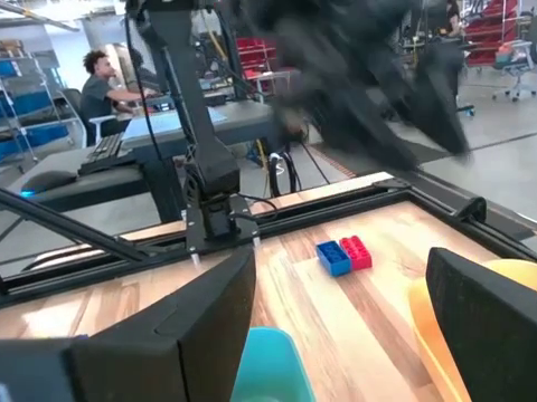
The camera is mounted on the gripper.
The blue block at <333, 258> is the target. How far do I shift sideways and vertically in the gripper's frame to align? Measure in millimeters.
26 millimeters to the right, 208 millimeters down
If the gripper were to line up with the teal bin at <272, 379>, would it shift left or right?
left
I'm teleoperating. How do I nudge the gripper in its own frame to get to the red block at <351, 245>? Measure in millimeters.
55 millimeters to the right, 202 millimeters down, 398 millimeters forward
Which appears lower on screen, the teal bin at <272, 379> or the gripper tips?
the teal bin at <272, 379>
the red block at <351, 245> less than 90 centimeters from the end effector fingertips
yep
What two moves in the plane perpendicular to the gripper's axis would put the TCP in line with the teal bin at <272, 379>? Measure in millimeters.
44 millimeters to the left, 217 millimeters down
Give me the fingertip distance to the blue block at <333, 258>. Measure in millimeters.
424 millimeters
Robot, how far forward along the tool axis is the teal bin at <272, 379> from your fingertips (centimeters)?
15.9 centimeters
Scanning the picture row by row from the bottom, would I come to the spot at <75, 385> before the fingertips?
yep
